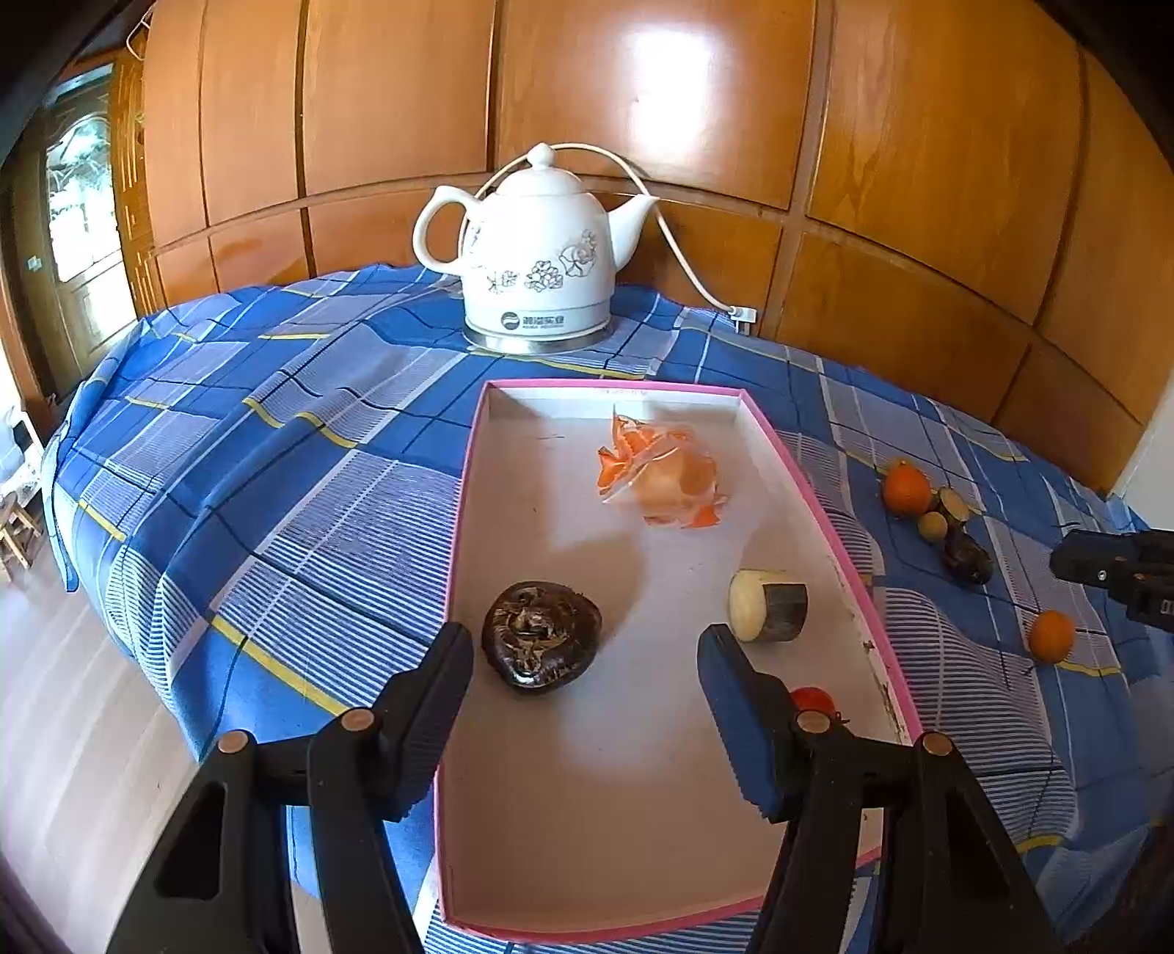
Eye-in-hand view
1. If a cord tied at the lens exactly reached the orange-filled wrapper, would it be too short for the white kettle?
yes
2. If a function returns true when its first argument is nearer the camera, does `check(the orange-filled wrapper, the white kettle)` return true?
yes
